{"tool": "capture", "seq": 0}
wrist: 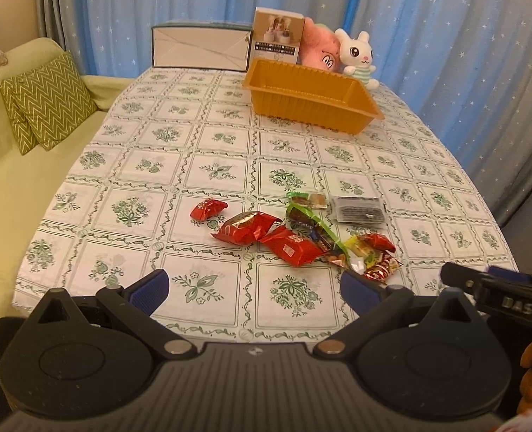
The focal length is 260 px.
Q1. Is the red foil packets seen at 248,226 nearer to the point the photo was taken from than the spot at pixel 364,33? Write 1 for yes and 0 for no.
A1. 1

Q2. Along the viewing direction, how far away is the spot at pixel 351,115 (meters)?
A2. About 0.456 m

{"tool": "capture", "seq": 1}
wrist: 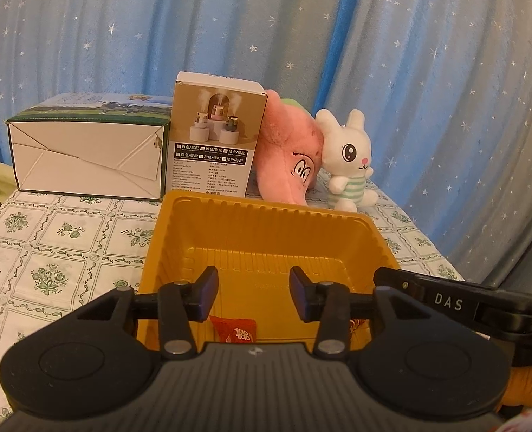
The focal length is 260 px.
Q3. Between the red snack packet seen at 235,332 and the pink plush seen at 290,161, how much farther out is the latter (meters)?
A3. About 0.202 m

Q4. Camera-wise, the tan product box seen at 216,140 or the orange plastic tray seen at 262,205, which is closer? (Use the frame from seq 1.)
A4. The orange plastic tray

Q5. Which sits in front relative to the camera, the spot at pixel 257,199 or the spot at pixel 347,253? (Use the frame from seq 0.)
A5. The spot at pixel 347,253

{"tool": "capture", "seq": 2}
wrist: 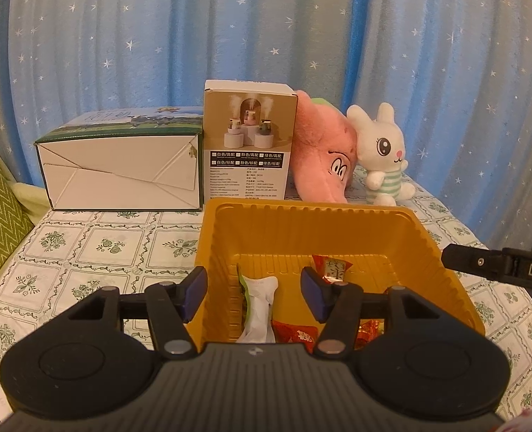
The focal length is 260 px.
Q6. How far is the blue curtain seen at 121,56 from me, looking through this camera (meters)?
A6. About 0.539 m

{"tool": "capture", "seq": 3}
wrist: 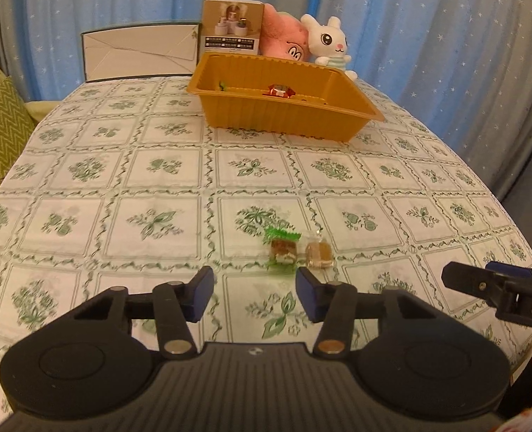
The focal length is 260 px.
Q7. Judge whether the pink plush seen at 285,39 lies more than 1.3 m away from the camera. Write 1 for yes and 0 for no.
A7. 0

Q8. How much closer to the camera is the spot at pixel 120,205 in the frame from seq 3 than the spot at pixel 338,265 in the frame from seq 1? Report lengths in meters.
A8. 0.132 m

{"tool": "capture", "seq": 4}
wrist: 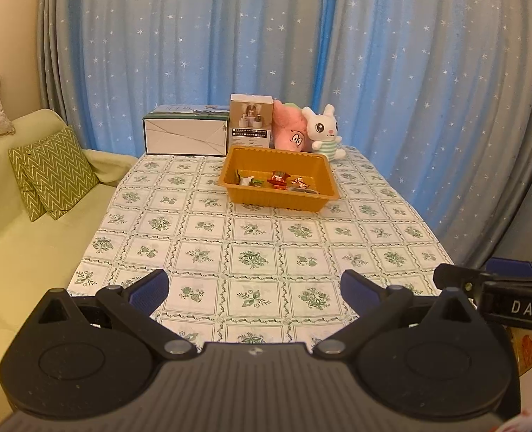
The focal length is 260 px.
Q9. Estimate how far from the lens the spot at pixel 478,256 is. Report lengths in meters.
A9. About 1.129 m

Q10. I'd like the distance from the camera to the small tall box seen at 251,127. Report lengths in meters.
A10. About 0.799 m

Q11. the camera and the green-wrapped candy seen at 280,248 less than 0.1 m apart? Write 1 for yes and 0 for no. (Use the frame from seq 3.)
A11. 0

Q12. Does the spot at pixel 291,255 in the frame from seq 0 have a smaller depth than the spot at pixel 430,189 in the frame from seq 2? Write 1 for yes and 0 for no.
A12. 1

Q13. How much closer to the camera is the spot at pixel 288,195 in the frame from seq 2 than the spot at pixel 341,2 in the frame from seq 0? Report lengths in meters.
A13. 0.191 m

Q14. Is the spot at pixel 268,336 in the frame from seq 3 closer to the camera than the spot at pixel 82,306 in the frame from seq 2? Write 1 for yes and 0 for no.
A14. 0

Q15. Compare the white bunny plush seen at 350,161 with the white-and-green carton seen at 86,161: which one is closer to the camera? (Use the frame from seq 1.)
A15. The white-and-green carton

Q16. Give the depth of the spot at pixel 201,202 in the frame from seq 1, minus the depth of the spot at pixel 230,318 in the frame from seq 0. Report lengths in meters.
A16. 0.060 m

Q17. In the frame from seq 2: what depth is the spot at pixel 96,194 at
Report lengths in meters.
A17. About 0.348 m

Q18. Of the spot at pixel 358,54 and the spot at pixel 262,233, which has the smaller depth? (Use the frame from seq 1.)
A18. The spot at pixel 262,233

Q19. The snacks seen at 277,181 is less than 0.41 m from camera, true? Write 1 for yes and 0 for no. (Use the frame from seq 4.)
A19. 0

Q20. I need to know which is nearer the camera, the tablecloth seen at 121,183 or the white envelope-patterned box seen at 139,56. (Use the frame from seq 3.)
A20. The tablecloth

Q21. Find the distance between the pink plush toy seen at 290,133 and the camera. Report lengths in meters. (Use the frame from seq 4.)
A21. About 0.827 m

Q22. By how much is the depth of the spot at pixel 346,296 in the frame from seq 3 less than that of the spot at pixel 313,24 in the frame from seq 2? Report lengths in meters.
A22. 0.363 m

